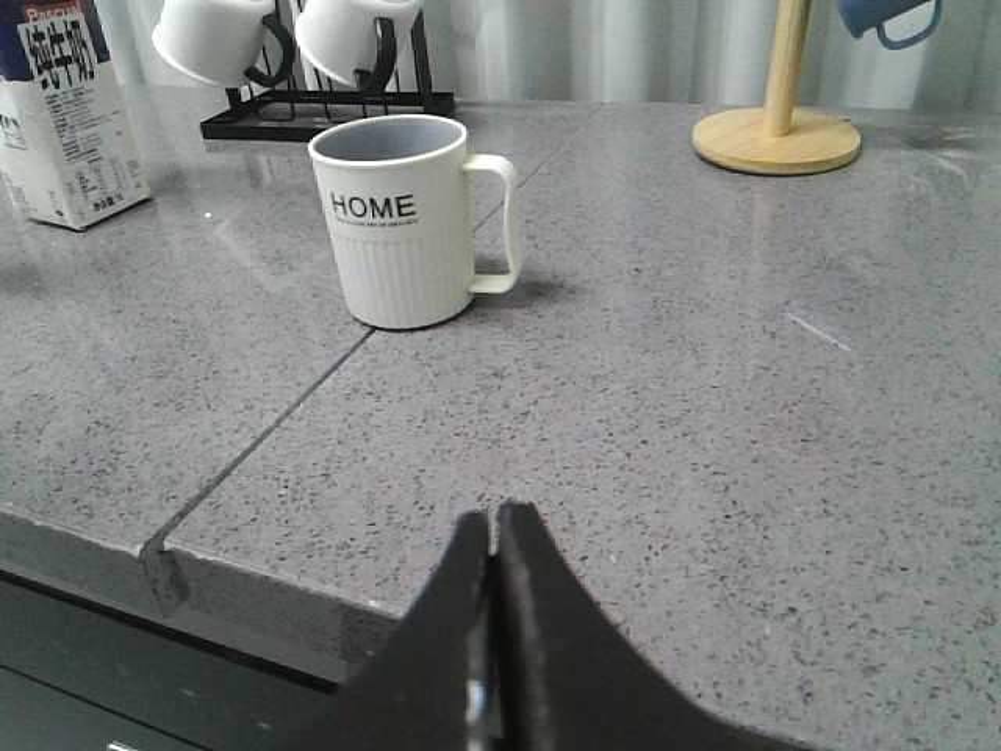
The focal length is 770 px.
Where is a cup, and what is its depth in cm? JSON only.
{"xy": [394, 171], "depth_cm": 36.8}
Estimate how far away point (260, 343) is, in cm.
42.6
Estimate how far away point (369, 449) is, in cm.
34.2
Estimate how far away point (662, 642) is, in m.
0.250
